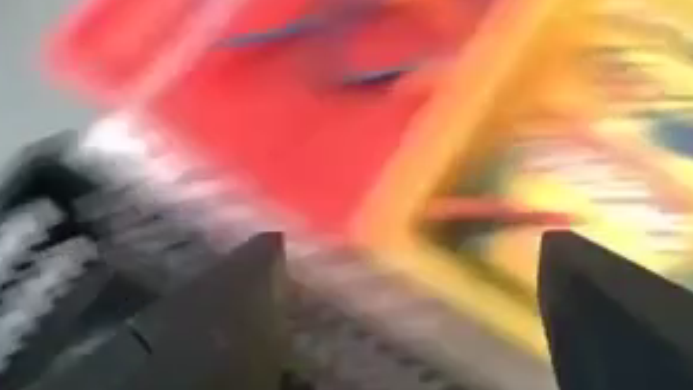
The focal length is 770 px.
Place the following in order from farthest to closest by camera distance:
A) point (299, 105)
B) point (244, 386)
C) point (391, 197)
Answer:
point (299, 105) → point (391, 197) → point (244, 386)

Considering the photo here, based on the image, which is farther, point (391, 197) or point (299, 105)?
point (299, 105)

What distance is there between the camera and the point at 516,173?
0.752 ft

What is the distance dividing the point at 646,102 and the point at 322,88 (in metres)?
0.108

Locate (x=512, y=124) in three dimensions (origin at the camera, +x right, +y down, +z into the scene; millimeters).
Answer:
(52, -22, 238)

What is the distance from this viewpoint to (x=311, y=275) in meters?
0.211

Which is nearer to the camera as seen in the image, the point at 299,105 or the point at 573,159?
the point at 573,159

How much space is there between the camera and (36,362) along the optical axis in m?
0.219

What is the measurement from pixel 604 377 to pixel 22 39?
1523 mm

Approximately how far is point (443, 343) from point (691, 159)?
0.310 feet

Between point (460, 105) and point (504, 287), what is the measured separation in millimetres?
51

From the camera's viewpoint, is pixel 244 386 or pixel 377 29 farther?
pixel 377 29

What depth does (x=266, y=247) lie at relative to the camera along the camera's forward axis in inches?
3.91

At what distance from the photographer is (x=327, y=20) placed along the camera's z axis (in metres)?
0.282

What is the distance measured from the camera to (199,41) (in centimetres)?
26.7

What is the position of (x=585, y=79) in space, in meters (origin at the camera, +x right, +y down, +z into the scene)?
(0.076, -0.037, 0.241)

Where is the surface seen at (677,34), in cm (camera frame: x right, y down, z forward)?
(11.3, -5.5, 25.7)

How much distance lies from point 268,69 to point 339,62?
0.084 feet

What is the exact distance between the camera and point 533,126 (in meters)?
0.236

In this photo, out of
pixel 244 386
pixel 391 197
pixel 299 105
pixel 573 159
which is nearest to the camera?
pixel 244 386

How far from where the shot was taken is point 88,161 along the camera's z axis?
8.60 inches

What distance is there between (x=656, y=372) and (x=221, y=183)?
0.495ft

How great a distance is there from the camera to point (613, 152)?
229mm
